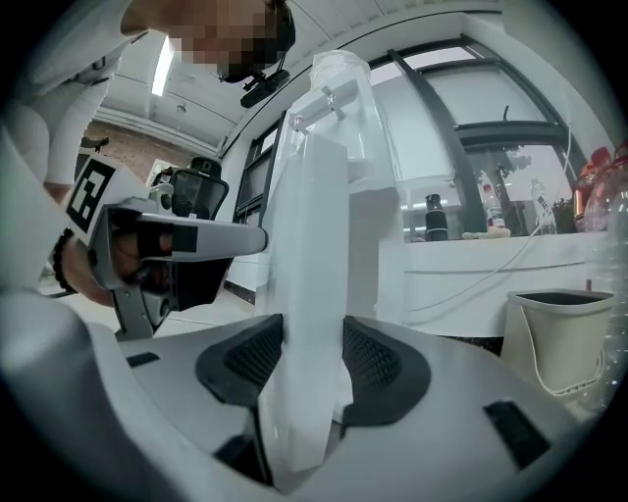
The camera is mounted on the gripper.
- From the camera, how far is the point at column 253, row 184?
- 221.3 centimetres
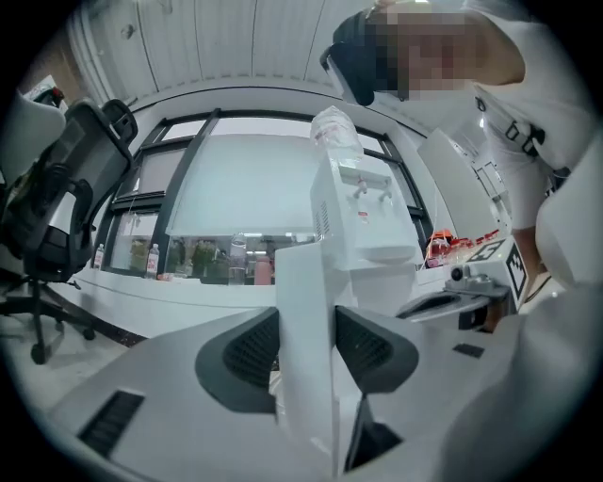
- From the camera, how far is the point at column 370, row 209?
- 45.9 centimetres
